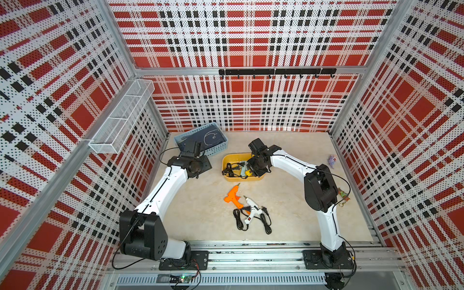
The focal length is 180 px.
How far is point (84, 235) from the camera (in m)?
0.633
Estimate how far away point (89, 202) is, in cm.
65.3
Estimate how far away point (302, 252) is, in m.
0.766
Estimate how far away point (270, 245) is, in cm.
81.7
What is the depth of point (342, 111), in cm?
112.4
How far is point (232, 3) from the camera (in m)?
0.715
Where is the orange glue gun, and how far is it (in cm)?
(231, 196), 92.6 cm
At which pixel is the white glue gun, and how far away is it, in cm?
(255, 210), 87.0 cm
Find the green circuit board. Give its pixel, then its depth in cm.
(174, 279), 73.1 cm
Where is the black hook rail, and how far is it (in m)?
(316, 71), 0.897 m
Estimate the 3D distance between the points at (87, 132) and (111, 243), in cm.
47.6
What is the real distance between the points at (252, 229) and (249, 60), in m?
0.829
